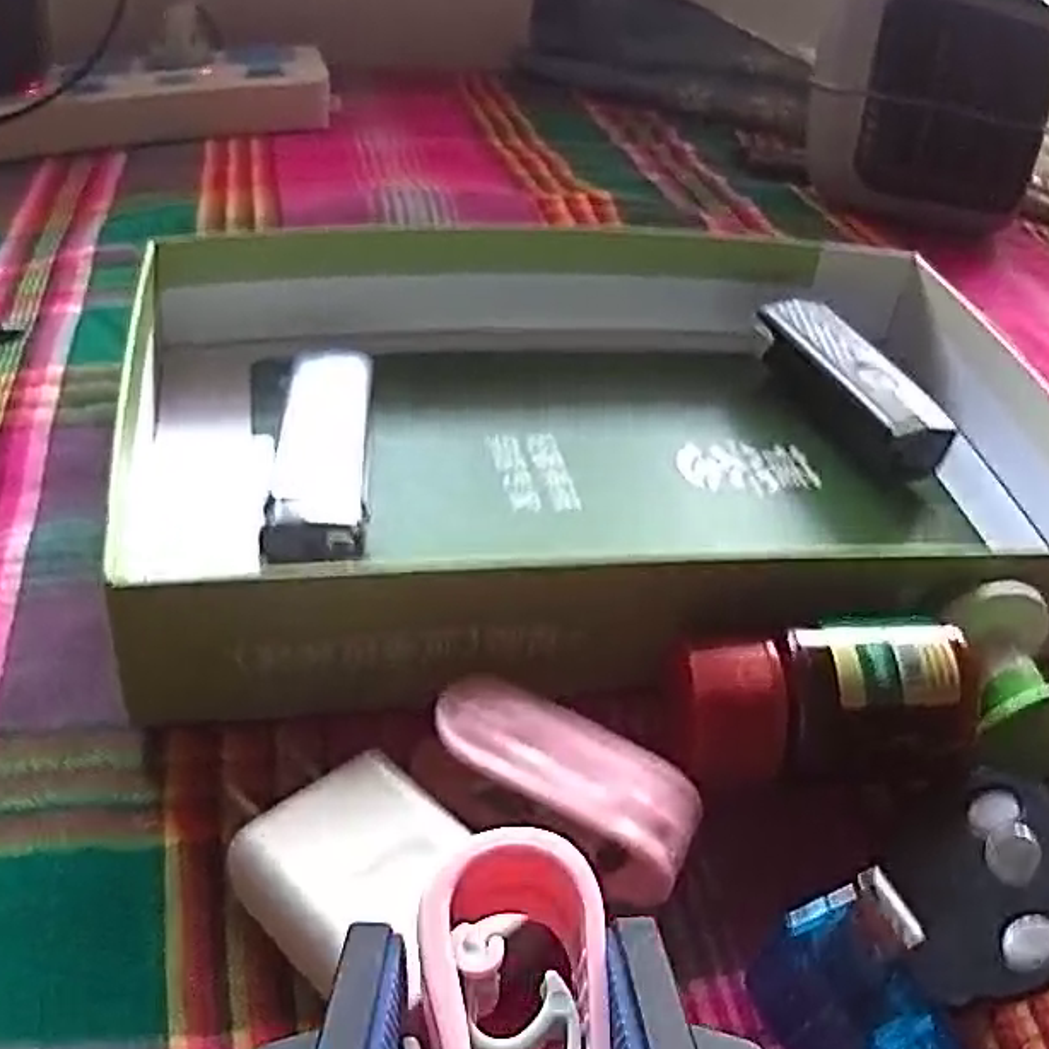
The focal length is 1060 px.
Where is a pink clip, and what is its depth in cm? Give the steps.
Location: (537, 757)
Opposite edges: (436, 715), (684, 857)
Size in the image = √((684 − 436)² + (857 − 715)²) = 286 px
Real size ≈ 4.6 cm
Depth = focal length × real size / size in the image = 1060 × 4.6 / 286 = 17.0 cm
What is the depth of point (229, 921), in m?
0.168
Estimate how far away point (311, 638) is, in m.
0.180
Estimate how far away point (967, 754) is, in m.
0.187
